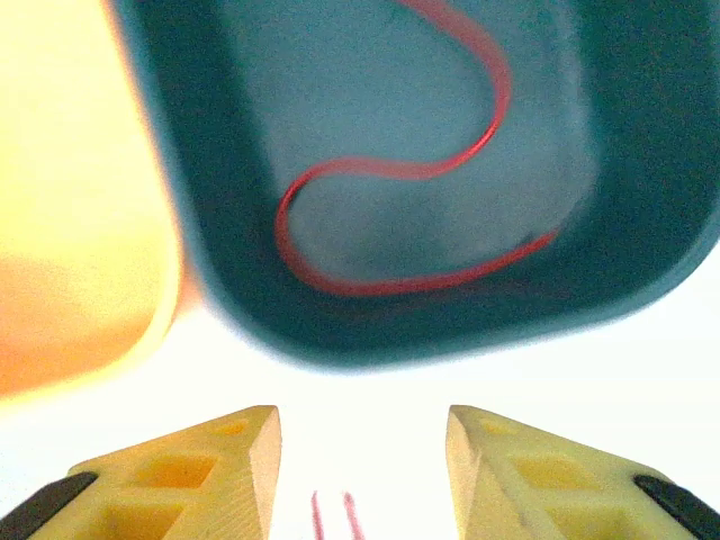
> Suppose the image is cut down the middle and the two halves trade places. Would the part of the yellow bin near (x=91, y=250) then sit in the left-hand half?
no
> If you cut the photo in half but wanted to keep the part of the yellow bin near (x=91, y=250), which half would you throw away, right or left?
right
